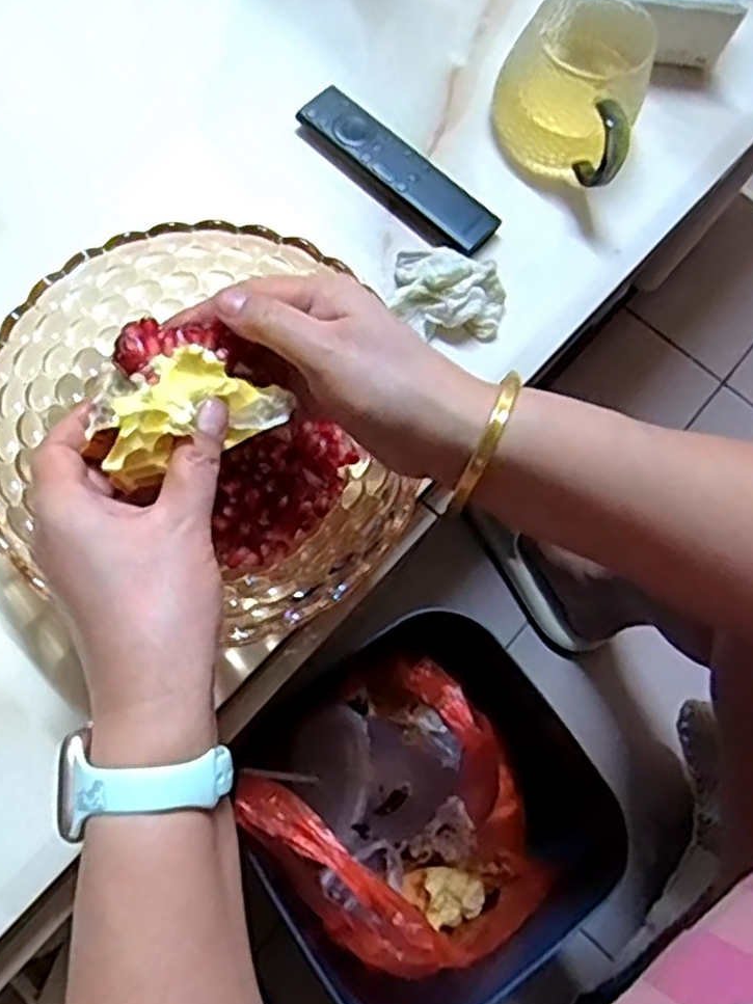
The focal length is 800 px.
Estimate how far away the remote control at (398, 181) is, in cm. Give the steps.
Edge pixels: (308, 101), (485, 246)
Physical size across the line of sight ≈ 15.6 cm
Size in pixels = √((485 − 308)² + (246 − 101)²) = 229 px
Depth = focal length × physical size / size in pixels = 800 × 15.6 / 229 = 54.5 cm
